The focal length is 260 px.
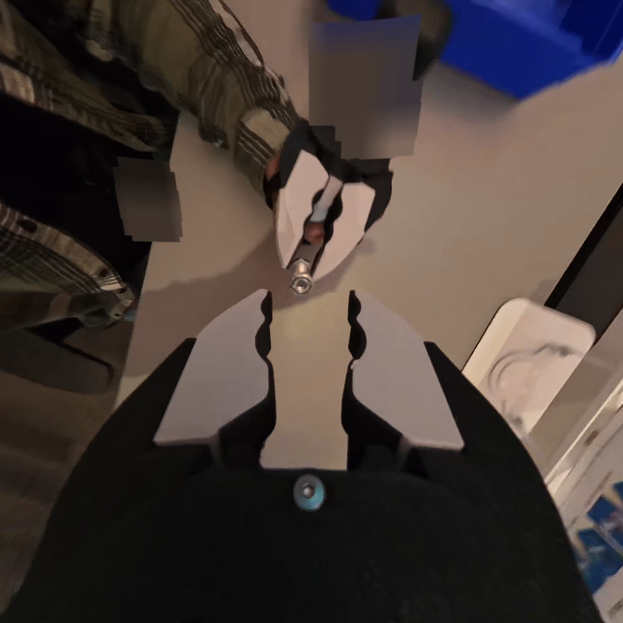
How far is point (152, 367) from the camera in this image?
0.43 metres

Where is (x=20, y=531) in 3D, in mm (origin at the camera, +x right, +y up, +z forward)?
(-1664, -1258, 1493)

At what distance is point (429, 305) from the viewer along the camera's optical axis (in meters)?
0.40

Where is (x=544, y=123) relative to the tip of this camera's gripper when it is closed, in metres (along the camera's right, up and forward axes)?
(0.300, 0.233, 0.192)

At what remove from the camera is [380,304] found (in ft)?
0.37

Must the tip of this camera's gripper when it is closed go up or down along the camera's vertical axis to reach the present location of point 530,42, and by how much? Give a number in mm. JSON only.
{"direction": "up", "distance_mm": 242}

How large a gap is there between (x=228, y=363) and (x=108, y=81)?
50.3 centimetres

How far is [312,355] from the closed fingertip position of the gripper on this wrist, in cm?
29.1

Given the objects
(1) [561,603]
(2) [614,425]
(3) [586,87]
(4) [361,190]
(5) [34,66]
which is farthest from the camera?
(3) [586,87]

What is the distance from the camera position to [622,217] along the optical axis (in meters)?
0.37

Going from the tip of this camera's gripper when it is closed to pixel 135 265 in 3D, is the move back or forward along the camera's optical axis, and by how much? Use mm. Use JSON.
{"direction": "forward", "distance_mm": 301}

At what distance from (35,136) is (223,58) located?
0.21 meters

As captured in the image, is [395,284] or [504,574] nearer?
[504,574]

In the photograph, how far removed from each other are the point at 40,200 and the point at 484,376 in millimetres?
638

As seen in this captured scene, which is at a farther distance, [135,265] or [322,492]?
[135,265]

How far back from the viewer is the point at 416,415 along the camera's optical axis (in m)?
0.07

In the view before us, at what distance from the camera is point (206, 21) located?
0.823 ft

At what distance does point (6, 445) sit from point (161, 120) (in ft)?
6.33

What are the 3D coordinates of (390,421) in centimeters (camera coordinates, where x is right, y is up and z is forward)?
(2.0, -2.8, 6.6)

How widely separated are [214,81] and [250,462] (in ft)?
1.11

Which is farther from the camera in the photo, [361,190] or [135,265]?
[135,265]

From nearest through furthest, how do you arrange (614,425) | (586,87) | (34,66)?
1. (34,66)
2. (614,425)
3. (586,87)

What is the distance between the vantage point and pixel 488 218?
368 millimetres

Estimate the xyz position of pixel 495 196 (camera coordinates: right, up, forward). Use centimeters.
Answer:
(25.3, 15.8, 36.0)

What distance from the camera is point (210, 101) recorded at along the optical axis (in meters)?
0.27

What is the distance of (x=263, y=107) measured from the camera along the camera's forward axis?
256 mm

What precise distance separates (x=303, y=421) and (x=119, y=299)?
0.36 meters
